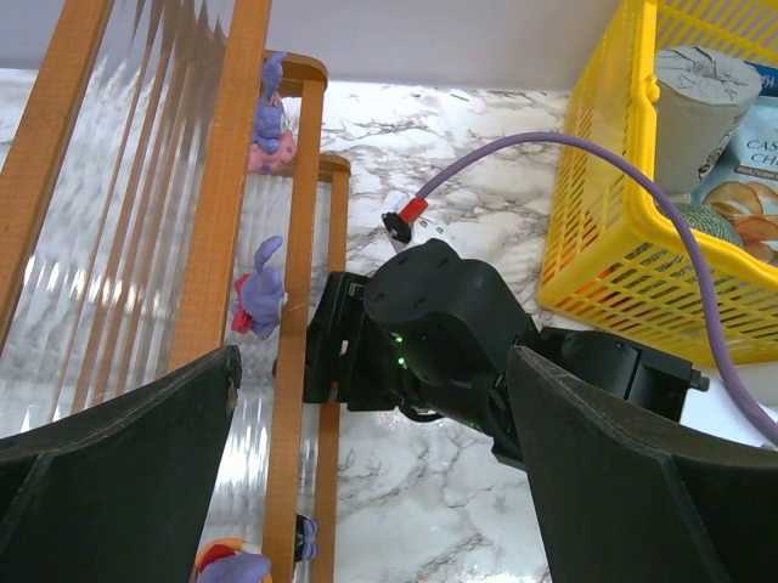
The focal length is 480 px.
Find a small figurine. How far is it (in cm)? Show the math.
Position in the image: (274, 146)
Endpoints: (270, 173), (283, 52)
Apparent size = √((283 − 270)² + (173 − 52)²) = 122 px
True size ≈ 9.0 cm
Depth = focal length × true size / apparent size = 480 × 9.0 / 122 = 35.4 cm
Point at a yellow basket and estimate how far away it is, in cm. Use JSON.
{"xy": [616, 273], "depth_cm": 46.2}
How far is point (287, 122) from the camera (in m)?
0.38
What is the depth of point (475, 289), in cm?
23.0
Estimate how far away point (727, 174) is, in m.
0.52
